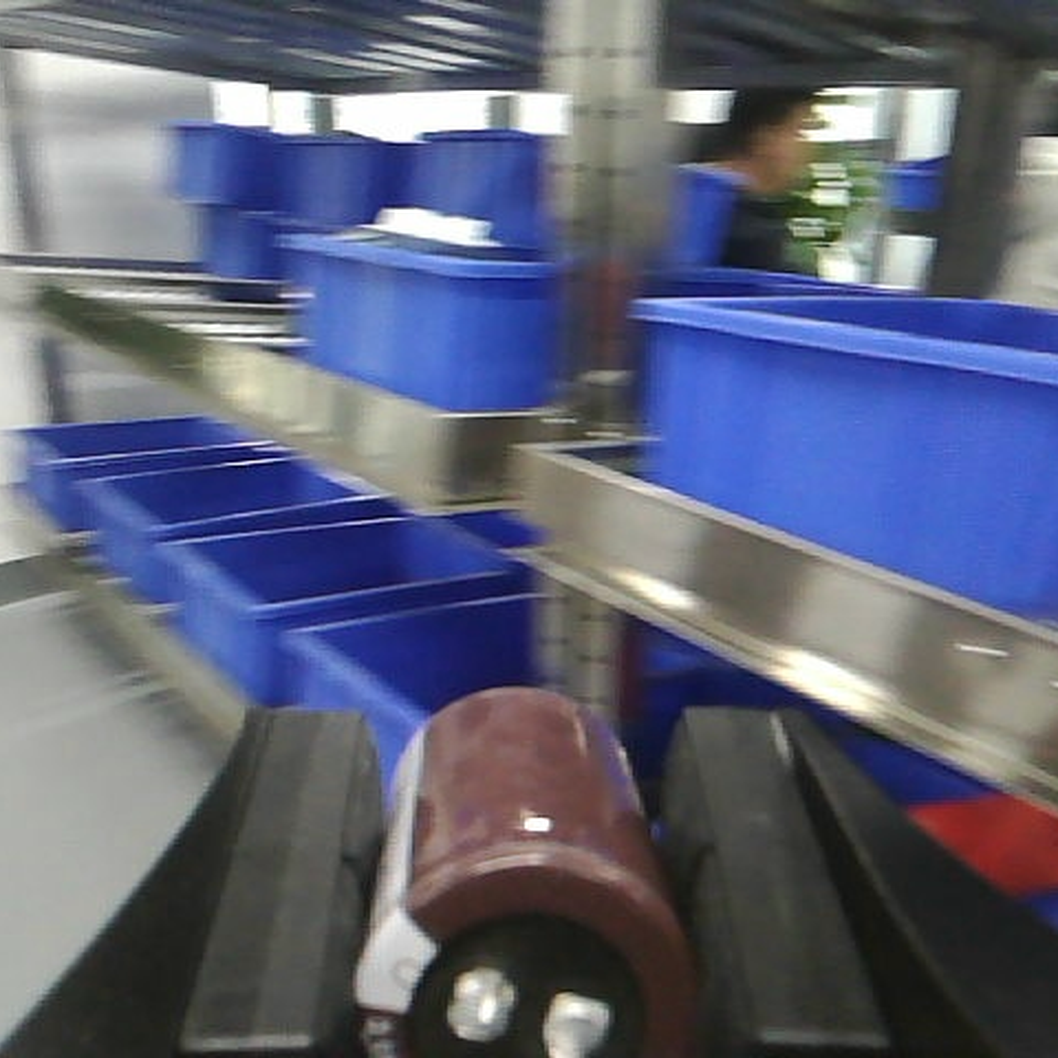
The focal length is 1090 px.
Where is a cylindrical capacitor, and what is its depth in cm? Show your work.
Location: (532, 847)
Edges: (380, 871), (660, 871)
Size in the image = 660 - 380 = 280 px
Actual size ≈ 2.5 cm
Depth = focal length · actual size / size in the image = 1090 · 2.5 / 280 = 9.7 cm
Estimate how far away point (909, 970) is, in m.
0.077
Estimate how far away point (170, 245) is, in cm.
262.5
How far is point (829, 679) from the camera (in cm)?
74.4
